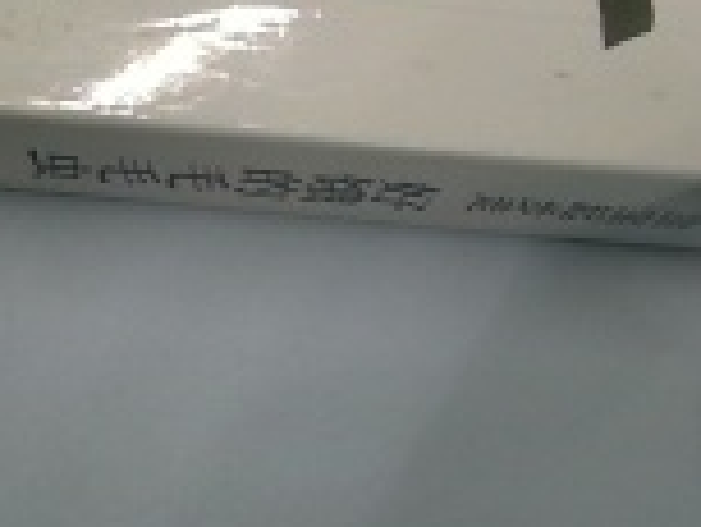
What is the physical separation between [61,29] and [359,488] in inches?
2.04

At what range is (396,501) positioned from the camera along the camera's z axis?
0.100 m

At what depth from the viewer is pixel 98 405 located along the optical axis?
97 millimetres

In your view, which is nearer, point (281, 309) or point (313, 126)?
point (313, 126)

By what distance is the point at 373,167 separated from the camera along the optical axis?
86 mm

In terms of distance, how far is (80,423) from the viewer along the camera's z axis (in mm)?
96

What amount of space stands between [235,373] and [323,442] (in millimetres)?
11

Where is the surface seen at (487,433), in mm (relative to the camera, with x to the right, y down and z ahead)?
(13, 17, 104)

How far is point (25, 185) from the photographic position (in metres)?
0.099

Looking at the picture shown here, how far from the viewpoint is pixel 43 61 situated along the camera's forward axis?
8.0cm

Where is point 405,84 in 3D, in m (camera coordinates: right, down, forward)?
(0.005, -0.015, 0.085)

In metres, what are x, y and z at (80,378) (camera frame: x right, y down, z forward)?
(-0.027, 0.011, 0.097)

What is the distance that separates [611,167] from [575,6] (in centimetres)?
1.6

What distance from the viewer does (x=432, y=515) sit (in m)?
0.100

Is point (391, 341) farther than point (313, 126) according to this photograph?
Yes

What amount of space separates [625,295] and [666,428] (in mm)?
14

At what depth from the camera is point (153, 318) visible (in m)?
0.101

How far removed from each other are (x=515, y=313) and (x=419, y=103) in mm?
32

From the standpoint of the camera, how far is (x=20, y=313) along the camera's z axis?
0.098 m

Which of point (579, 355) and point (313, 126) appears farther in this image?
point (579, 355)
